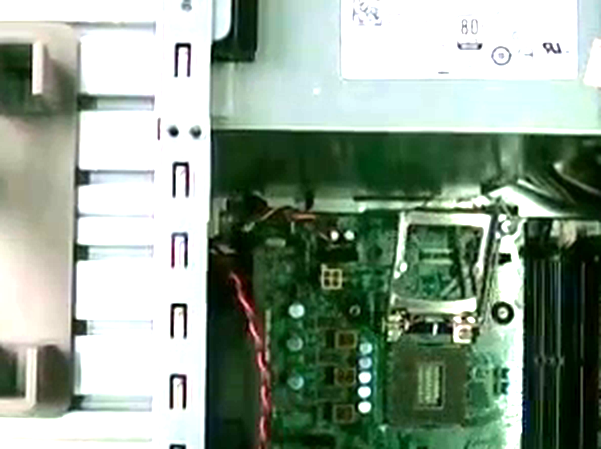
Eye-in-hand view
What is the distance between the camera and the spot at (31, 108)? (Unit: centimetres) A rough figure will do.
41 cm
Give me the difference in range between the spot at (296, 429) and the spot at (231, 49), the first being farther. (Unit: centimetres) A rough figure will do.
14 cm
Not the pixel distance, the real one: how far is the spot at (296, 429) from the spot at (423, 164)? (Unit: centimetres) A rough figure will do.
15 cm
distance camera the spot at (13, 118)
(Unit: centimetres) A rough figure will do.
41 cm
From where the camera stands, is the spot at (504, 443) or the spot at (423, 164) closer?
The spot at (423, 164)
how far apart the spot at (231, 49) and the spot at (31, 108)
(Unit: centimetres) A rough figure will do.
19 cm
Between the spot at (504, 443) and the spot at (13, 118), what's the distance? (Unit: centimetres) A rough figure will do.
30 cm
